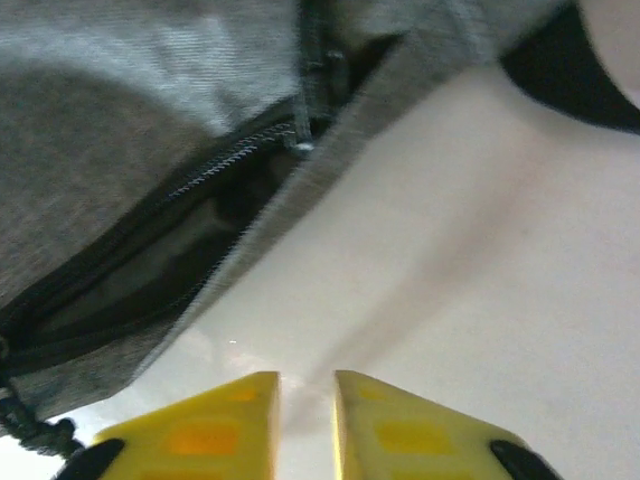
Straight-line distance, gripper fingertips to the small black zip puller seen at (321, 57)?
8.5 cm
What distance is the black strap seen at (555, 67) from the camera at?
10.7 cm
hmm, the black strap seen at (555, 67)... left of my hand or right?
Right
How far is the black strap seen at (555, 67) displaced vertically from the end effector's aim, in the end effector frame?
Up 6.1 cm
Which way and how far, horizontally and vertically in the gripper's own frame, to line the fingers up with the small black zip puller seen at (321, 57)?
Right 0.4 cm, up 6.2 cm
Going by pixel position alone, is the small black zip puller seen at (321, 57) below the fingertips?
No
